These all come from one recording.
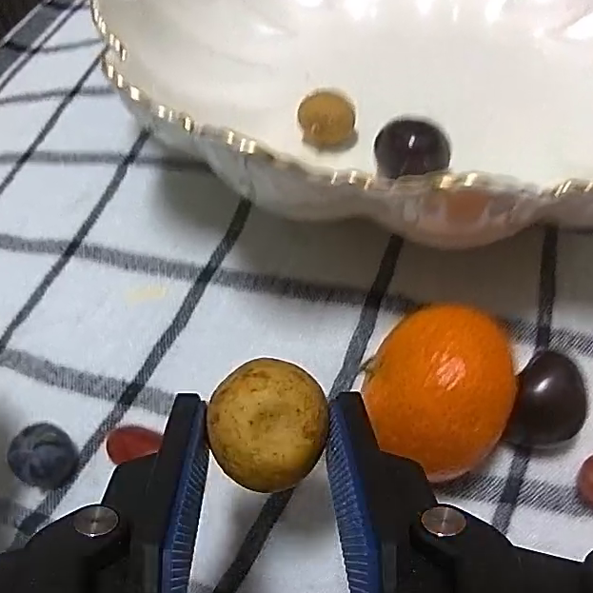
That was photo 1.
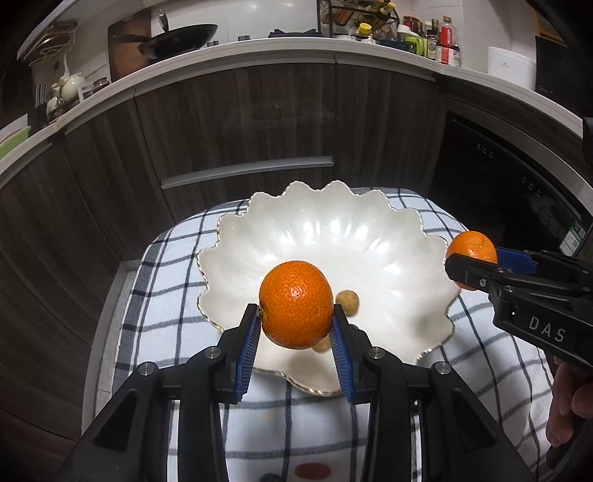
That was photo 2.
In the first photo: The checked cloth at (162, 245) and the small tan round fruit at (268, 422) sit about 5.0 inches from each other.
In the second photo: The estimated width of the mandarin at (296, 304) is 1.4 inches.
